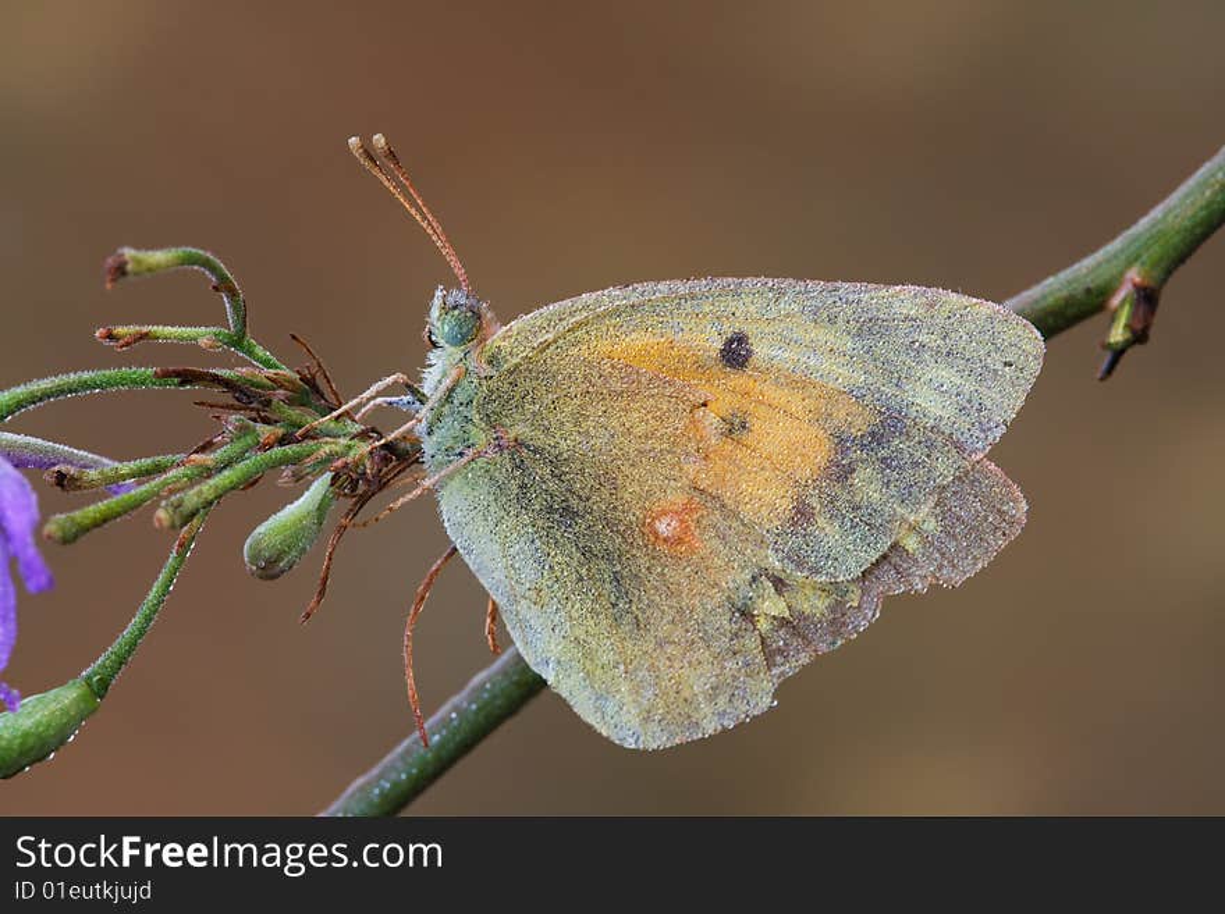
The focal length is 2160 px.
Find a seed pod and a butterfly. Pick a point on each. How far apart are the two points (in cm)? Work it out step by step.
Seed pod: at (288, 532), depth ≈ 9.2 cm
Butterfly: at (712, 475), depth ≈ 9.9 cm
Difference across the image ≈ 1.9 cm
Depth difference = 9.9 - 9.2 = 0.7 cm
Straight-line distance = √(difference across the image² + depth difference²) = √(1.9² + 0.7²) = 2.0 cm
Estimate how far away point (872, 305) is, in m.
0.097
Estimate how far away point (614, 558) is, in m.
0.100
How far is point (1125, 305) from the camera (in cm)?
10.6
